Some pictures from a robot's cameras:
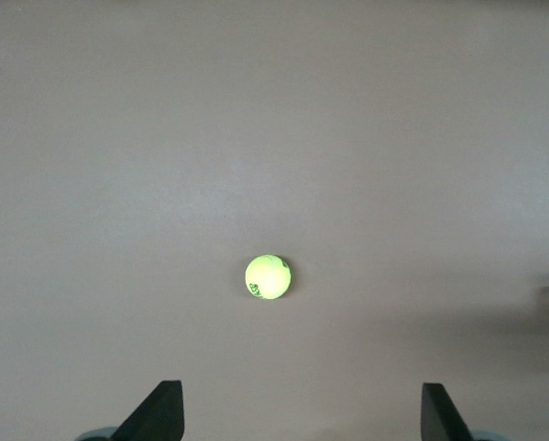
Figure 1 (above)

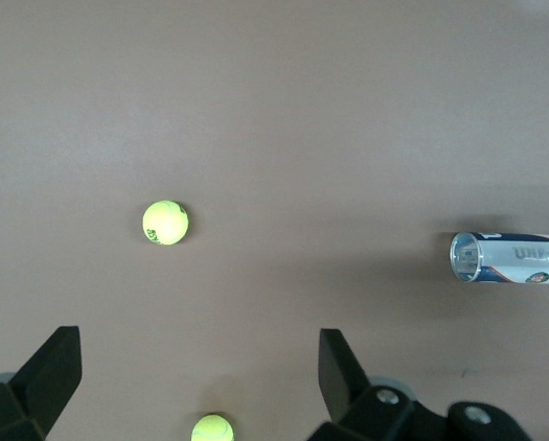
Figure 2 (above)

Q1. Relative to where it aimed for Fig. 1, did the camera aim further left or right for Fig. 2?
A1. Right

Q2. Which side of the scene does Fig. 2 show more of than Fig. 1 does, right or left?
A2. Right

